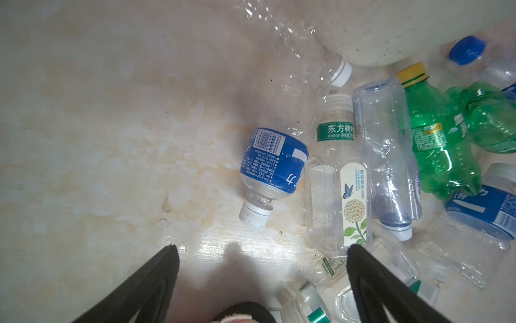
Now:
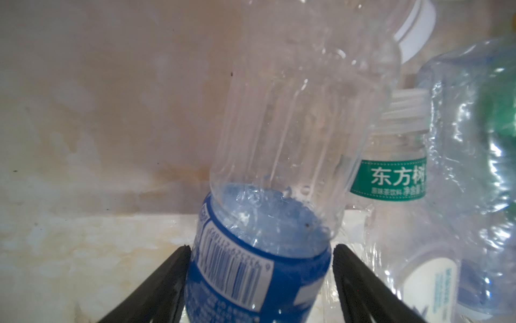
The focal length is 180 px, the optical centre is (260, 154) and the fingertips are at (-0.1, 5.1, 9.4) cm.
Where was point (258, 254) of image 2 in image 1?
[280, 133]
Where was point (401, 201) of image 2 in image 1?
[340, 139]
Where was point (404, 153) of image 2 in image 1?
[340, 118]
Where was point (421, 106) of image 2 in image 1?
[347, 100]
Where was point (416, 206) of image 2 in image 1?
[347, 142]
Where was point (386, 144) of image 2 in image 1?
[332, 115]
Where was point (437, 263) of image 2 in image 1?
[355, 165]
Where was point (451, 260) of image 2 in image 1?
[362, 165]
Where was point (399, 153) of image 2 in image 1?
[338, 118]
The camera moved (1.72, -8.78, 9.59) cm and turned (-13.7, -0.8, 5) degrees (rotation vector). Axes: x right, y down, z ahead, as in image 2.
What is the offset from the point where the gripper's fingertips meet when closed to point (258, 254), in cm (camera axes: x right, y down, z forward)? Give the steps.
Match in image 1: (280, 133)
Lens distortion: small, but non-square pixels can throw off triangulation
Estimated depth: about 6.0 cm
Right of the camera: about -0.1 cm
Down from the camera: about 3.1 cm
From the fingertips = (right, down, depth) - fingertips = (-0.1, 3.1, 6.0) - (-0.1, 5.1, 9.4) = (0.0, -2.0, -3.4) cm
Between the fingers? no
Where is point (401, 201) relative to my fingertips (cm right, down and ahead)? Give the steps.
Match in image 1: (340, 139)
Lens distortion: small
With the camera's turn undone = (340, 139) rotated by (13.7, 0.8, -5) degrees = (344, 86)
Disparity in y = 86 - 201 = -115 px
Pixels from centre = 86 - 154 = -68 px
Depth = (focal length * move down - pixels from centre * move ahead) / disparity = (180 * (-8.78) - (-68) * 9.59) / (-115) = (-1580.4 - (-652.12)) / (-115) = -928.28 / (-115) = 8.1 cm
Right of the camera = (x - centre x) * depth / focal length = (401 - 260) * 8.1 / 180 = 6.3 cm
Down from the camera = (y - centre y) * depth / focal length = (201 - 154) * 8.1 / 180 = 2.1 cm
From the fingertips = (right, down, depth) - fingertips = (6.3, 2.1, 8.1) - (-0.1, 5.1, 9.4) = (6.4, -3.0, -1.3) cm
Between the fingers? no
